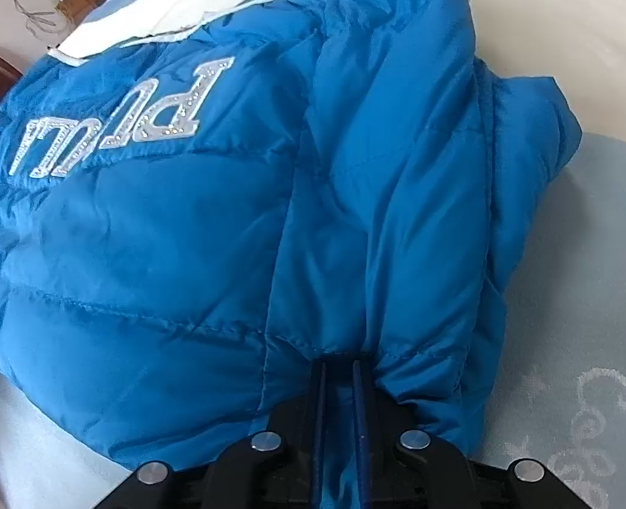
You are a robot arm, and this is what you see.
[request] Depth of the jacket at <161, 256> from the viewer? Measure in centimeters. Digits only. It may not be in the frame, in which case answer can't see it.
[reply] 12.1
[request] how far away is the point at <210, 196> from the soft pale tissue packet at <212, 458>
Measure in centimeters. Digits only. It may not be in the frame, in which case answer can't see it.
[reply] can't see it
